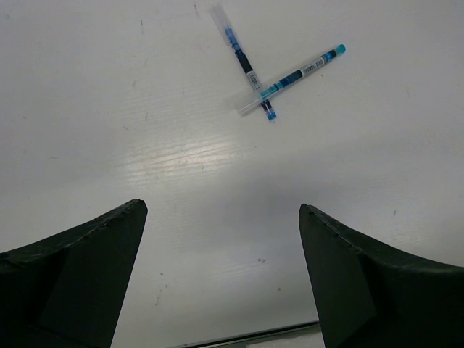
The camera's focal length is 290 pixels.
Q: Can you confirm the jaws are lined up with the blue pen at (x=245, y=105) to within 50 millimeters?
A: no
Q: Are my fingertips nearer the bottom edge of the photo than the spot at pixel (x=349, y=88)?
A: yes
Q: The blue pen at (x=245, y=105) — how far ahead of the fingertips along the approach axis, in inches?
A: 7.3 inches
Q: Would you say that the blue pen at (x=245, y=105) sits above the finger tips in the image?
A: yes
